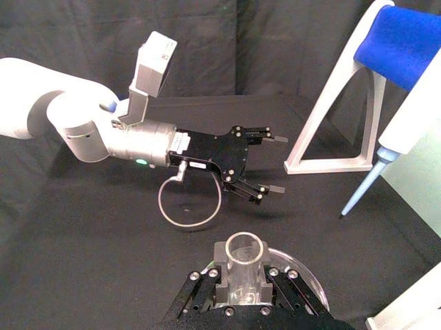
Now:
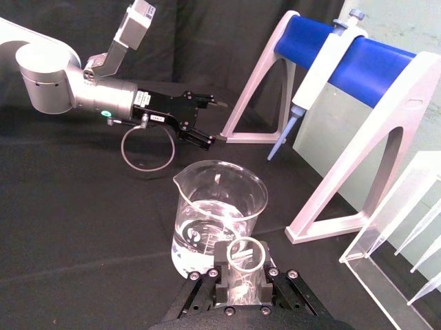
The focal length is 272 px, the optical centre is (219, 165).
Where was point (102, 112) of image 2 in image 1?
[137, 160]
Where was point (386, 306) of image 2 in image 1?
out of view
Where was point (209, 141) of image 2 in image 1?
[259, 195]
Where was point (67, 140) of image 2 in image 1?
[115, 179]
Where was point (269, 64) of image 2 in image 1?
[347, 76]
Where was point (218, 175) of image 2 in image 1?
hidden
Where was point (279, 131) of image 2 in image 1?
[363, 158]
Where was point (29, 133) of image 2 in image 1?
[83, 172]
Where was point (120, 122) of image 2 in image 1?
[161, 165]
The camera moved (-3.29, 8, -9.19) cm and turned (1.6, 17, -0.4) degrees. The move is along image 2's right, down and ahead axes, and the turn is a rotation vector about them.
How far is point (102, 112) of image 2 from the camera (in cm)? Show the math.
Same point in image 1: (137, 160)
Lens distortion: small
Without the rotation = (137, 160) rotated by (-1.6, -17, 0.4) degrees = (37, 167)
Parallax in x = 37 - 102 = -65 px
Pixels from centre = 37 - 219 = -182 px
Depth = (focal length * move right - pixels from centre * move ahead) / parallax = (272 * (-3.29) - (-182) * (-9.19)) / (-65) = (-894.88 - 1672.58) / (-65) = -2567.46 / (-65) = 39.5 cm
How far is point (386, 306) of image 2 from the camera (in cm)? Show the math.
Same point in image 1: out of view, so can't triangulate
Depth: about 33.9 cm
